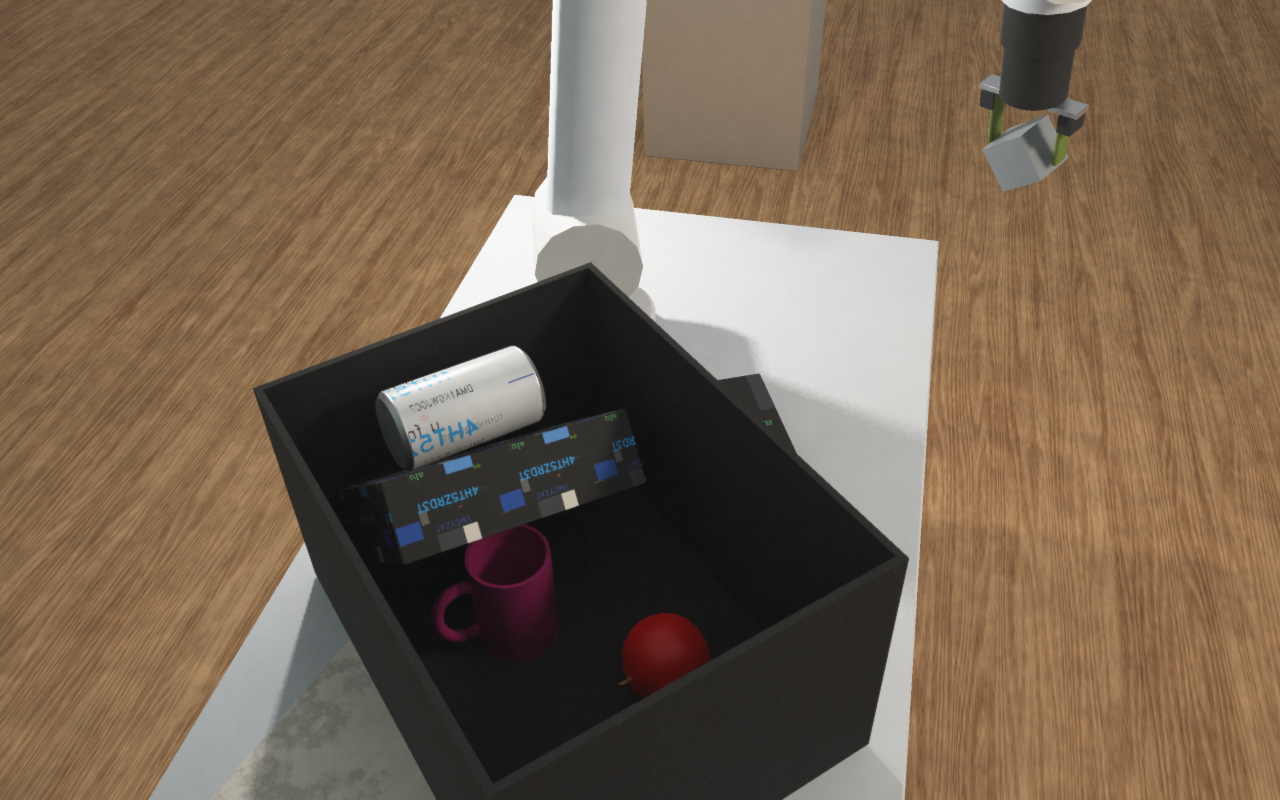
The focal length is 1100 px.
How far away does the box at pixel (491, 489) sit from the point where this was shot?

83.0cm

Guess how far the can at pixel (460, 407) is from the lens.

85.2cm

Is the spot at (233, 704) further away from the camera than the block at pixel (1023, 153)? Reply YES or NO.

NO

Which is the more faraway one, the mug at pixel (506, 609) or the spot at (323, 72)?

the spot at (323, 72)

What's the additional depth of the spot at (919, 164) compared with the spot at (774, 362)?

161.8cm

Nearer to camera: the spot at (966, 657), or the spot at (896, 679)?

the spot at (896, 679)

Along the viewing direction, how far away is the spot at (989, 134)?

114.4cm

How much is the distance from the can at pixel (460, 407) to the box at pixel (491, 489)?

7.1cm

